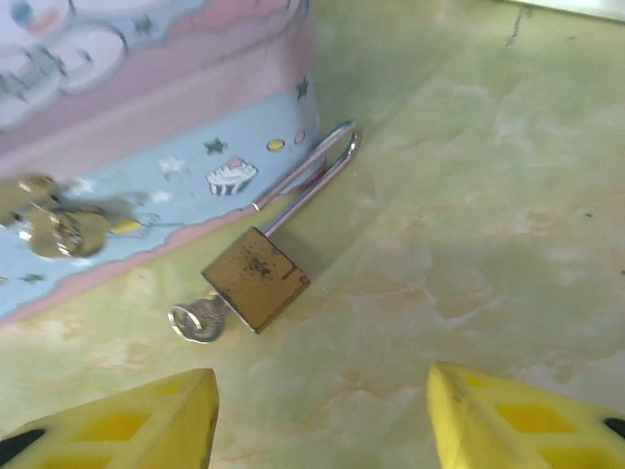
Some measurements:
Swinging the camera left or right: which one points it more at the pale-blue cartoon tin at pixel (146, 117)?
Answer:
left
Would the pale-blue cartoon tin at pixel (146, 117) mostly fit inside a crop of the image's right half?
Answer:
no
